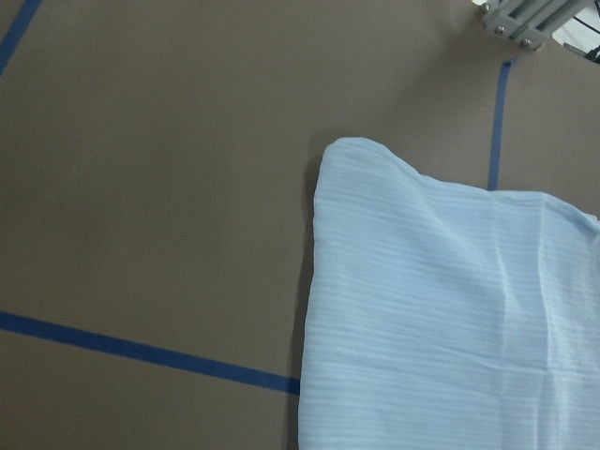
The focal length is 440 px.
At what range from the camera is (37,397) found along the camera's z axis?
0.251 meters

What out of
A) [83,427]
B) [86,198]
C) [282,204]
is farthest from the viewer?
[282,204]

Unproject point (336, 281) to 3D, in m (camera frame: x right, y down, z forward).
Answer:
(0.026, 0.040, 0.319)

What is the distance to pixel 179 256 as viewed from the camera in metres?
0.294

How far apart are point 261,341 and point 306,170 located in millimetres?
133

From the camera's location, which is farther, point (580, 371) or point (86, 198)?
point (580, 371)

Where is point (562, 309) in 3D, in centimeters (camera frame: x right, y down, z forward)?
(22.6, 7.1, 37.5)

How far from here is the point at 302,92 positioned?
1.164ft

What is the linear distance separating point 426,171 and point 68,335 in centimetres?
29.2

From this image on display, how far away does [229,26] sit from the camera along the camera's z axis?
35.1 centimetres

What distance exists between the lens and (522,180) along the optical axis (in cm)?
39.8

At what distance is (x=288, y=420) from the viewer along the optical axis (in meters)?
0.287

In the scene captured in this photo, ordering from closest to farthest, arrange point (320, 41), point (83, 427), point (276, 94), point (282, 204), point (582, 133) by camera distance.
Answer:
point (83, 427) → point (282, 204) → point (276, 94) → point (320, 41) → point (582, 133)

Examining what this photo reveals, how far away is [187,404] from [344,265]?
142mm

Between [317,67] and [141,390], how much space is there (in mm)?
277

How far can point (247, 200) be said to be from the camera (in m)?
0.318

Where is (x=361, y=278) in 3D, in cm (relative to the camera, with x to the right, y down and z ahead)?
(4.6, 3.8, 32.7)

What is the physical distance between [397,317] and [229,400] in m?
0.136

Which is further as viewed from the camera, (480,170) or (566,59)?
(566,59)

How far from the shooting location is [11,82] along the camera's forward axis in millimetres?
291

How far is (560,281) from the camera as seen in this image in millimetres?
382

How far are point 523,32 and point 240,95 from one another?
29.7cm

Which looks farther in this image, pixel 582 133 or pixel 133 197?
pixel 582 133
